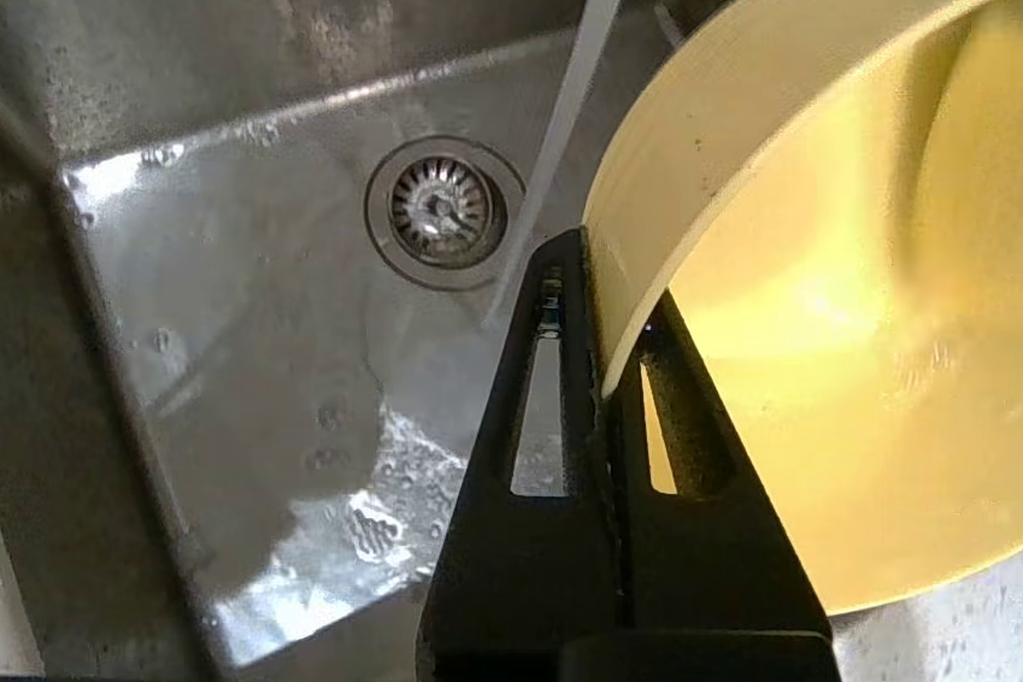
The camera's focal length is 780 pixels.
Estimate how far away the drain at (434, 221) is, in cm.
58.4
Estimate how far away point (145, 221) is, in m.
0.513
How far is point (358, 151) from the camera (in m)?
0.556
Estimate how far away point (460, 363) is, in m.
0.529
